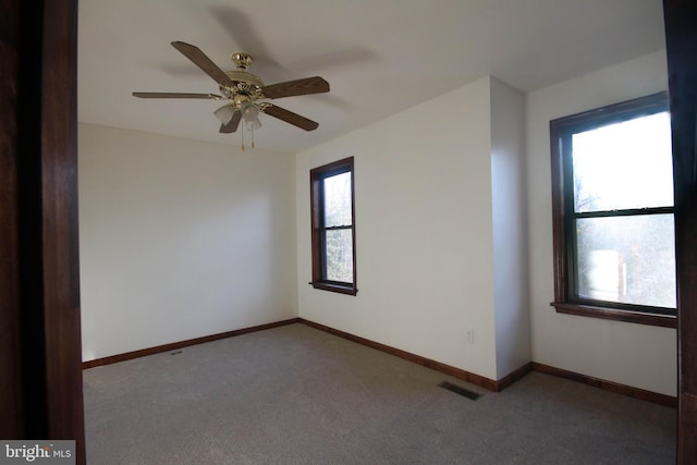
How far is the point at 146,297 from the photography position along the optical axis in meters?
3.79

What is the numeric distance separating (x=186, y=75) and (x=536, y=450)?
3.41m

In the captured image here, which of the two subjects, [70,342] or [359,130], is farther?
[359,130]

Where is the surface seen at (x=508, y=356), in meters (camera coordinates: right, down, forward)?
(1.32, 1.03, 2.80)

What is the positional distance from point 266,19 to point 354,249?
258 cm

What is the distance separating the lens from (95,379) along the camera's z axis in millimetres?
3117

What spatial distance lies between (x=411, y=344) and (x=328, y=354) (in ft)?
2.92

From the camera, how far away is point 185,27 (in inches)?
79.3

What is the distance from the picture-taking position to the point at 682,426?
51 centimetres

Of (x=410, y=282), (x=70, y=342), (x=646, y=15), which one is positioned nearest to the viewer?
(x=70, y=342)

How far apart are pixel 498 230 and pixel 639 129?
1256mm

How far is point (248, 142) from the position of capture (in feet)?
14.3

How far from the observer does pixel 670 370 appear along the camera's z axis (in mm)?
2363

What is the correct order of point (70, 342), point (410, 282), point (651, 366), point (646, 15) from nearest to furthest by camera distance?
point (70, 342)
point (646, 15)
point (651, 366)
point (410, 282)

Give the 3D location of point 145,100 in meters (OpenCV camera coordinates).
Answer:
(-1.79, -1.16, 2.98)

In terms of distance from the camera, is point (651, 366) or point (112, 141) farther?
point (112, 141)

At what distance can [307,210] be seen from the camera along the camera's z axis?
190 inches

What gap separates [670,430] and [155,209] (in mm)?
4790

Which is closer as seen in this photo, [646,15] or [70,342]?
[70,342]

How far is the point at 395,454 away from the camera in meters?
1.95

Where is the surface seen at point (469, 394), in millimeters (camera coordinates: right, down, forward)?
(945, 1263, 2639)

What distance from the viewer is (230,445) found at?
2076 millimetres

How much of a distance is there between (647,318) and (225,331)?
4207mm
